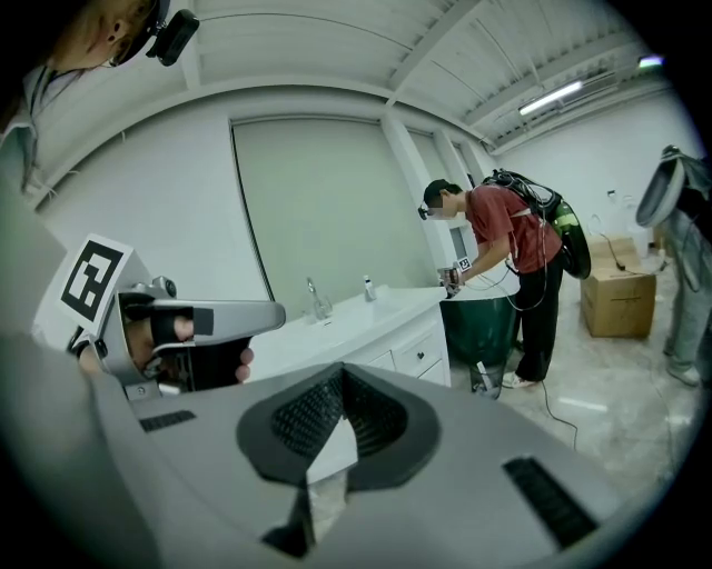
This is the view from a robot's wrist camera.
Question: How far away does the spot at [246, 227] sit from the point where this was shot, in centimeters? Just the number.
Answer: 91.9

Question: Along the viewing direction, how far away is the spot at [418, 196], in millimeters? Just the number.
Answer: 1516

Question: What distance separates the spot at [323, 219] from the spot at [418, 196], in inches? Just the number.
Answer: 40.8

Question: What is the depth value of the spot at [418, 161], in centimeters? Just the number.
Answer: 145.0

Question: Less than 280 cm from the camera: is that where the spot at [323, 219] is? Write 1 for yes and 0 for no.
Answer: 1

